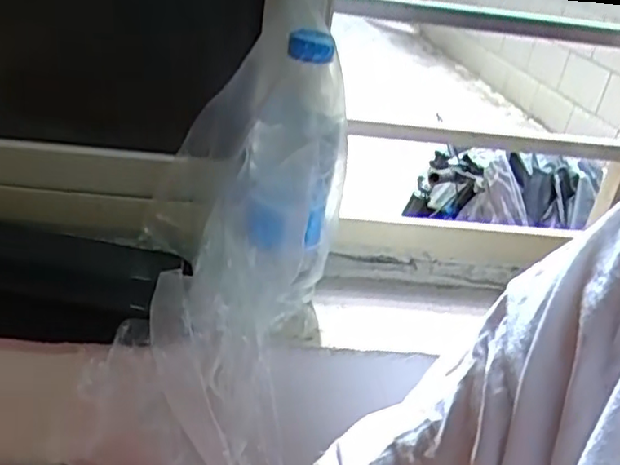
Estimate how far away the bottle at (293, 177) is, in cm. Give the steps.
Edges: (315, 29), (280, 255)
Actual span ≈ 16.6 cm
Span in the image = √((315 - 280)² + (255 - 29)²) = 229 px
Focal length ≈ 650 px
Distance = focal length · actual span / span in the image = 650 · 16.6 / 229 = 47.1 cm
